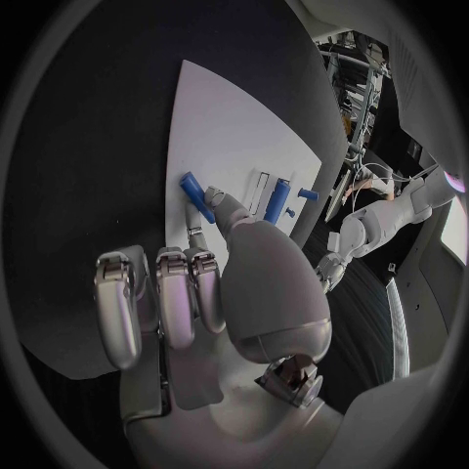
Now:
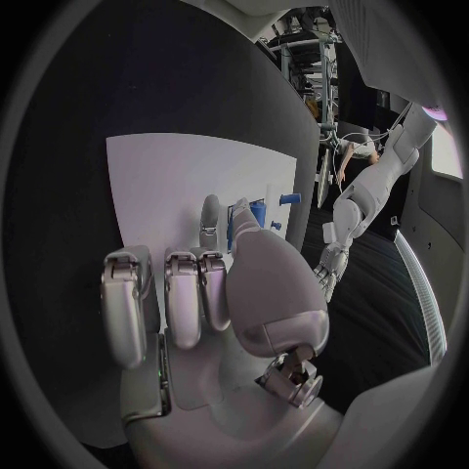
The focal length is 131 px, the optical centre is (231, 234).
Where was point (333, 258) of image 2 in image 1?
[331, 267]
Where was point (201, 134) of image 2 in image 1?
[258, 99]
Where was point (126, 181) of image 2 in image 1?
[189, 104]
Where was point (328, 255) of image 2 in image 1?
[327, 263]
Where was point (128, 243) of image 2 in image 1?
[172, 161]
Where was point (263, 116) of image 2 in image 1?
[306, 110]
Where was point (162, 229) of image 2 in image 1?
[205, 163]
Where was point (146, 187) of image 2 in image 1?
[203, 118]
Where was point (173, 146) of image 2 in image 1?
[235, 96]
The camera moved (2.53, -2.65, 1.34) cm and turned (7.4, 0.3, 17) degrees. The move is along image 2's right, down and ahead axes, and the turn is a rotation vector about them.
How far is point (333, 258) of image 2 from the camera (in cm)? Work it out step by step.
Match in image 1: (331, 267)
Lens distortion: too large to triangulate
Depth by eye ≈ 32.6 cm
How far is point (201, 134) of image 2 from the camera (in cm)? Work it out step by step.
Match in image 1: (258, 99)
Lens distortion: too large to triangulate
Depth by eye ≈ 11.8 cm
